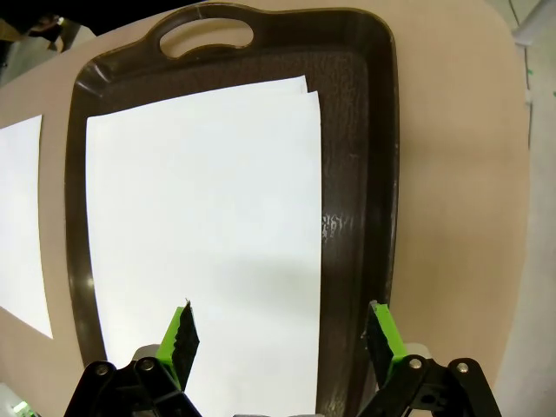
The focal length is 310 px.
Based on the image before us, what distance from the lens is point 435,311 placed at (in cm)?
19.4

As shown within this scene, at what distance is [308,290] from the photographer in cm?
21.8

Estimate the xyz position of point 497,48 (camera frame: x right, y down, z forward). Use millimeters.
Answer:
(161, -126, 167)

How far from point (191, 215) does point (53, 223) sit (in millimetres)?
203

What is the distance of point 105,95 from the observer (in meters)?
0.26

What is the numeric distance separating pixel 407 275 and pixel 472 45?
0.17 metres

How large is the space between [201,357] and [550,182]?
1.069ft

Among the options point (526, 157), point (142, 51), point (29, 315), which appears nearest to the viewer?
point (526, 157)

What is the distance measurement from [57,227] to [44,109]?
151mm

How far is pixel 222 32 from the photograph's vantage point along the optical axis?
0.22 metres

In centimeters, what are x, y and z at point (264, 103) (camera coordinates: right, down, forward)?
(-1.1, -8.3, 21.7)

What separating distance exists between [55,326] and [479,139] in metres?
0.49

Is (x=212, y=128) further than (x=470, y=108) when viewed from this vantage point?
Yes

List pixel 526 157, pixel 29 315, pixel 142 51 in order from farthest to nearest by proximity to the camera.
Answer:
pixel 29 315 > pixel 142 51 > pixel 526 157

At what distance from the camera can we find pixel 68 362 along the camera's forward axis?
32.0 cm

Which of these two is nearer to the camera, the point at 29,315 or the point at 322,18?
the point at 322,18

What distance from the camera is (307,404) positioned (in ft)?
0.74

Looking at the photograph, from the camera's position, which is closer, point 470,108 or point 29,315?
point 470,108

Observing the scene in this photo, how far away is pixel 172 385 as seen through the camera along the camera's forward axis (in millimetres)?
87

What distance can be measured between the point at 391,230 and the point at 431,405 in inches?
4.49

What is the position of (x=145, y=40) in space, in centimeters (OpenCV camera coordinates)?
(-11.3, -15.0, 21.9)

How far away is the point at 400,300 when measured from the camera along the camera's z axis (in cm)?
20.1

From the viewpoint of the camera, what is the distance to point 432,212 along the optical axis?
19.1 cm
